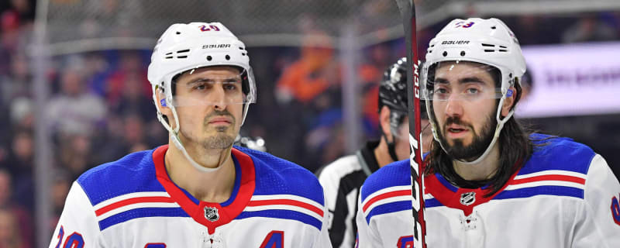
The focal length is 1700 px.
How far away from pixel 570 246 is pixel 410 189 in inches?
22.9

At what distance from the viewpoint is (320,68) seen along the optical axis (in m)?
11.9

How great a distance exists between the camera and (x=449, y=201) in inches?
206

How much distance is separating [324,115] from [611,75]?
2.26m

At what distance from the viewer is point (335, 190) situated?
7090mm

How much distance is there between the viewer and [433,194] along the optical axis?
529cm

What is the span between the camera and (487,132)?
5176mm

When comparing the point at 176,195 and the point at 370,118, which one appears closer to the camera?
the point at 176,195

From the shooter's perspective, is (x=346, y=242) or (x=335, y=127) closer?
(x=346, y=242)

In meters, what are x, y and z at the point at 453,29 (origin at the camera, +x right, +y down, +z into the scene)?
(0.45, -0.30, 5.32)

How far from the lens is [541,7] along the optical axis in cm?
1214

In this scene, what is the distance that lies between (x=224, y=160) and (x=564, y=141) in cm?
106

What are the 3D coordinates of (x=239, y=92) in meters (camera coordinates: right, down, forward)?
(-0.22, -0.10, 5.26)

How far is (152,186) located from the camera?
511cm

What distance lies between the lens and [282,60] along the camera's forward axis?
12203 mm

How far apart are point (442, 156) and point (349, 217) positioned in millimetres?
1593

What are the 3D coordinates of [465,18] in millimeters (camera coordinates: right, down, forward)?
(1015, -691, 11117)

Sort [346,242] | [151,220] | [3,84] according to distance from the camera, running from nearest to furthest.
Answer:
1. [151,220]
2. [346,242]
3. [3,84]

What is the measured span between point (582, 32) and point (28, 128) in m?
4.07

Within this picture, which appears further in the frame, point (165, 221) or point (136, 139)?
point (136, 139)

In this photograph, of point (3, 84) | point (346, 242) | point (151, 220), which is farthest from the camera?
point (3, 84)

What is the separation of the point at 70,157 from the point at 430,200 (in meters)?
6.08

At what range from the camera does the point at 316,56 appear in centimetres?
1195
